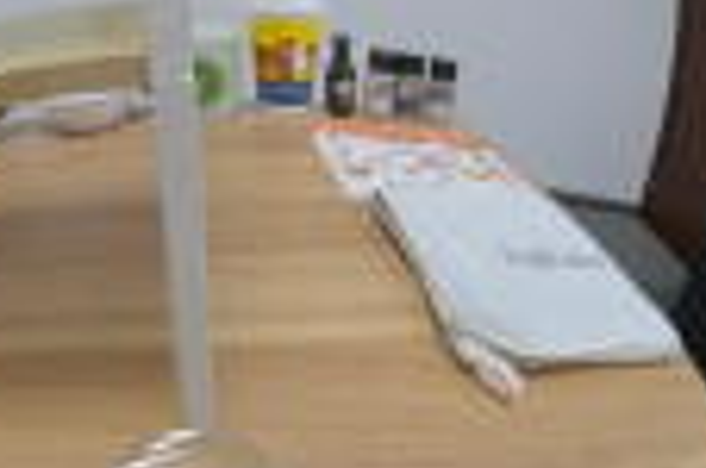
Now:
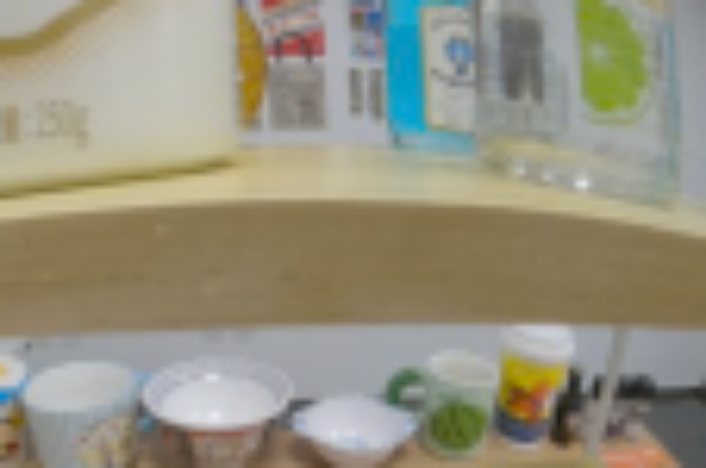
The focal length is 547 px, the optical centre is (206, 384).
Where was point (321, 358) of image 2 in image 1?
hidden
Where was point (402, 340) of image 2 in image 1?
hidden
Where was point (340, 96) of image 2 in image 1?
out of view
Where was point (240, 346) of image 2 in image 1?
hidden
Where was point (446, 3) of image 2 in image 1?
out of view
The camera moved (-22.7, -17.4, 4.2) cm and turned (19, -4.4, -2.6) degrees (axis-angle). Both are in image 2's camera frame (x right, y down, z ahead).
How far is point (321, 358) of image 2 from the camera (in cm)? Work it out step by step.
Match in image 1: hidden, so can't triangulate
Depth ≈ 203.1 cm
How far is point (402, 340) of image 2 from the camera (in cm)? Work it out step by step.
Match in image 1: hidden, so can't triangulate
Depth ≈ 197.8 cm
